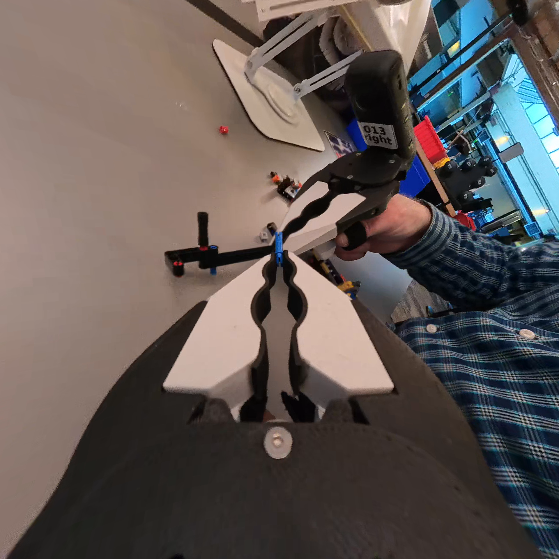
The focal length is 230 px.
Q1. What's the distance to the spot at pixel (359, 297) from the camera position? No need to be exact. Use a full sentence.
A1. The spot at pixel (359, 297) is at a depth of 37 cm.

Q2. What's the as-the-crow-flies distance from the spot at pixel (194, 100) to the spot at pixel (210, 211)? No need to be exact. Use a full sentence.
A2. The distance separating the spot at pixel (194, 100) and the spot at pixel (210, 211) is roughly 15 cm.

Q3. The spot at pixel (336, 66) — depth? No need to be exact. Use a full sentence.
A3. The spot at pixel (336, 66) is at a depth of 42 cm.

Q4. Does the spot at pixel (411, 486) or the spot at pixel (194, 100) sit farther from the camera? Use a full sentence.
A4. Seen from the camera, of the spot at pixel (411, 486) and the spot at pixel (194, 100) the further one is the spot at pixel (194, 100).

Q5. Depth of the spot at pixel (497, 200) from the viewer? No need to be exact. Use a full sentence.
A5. Measured from the camera, the spot at pixel (497, 200) is 455 cm away.

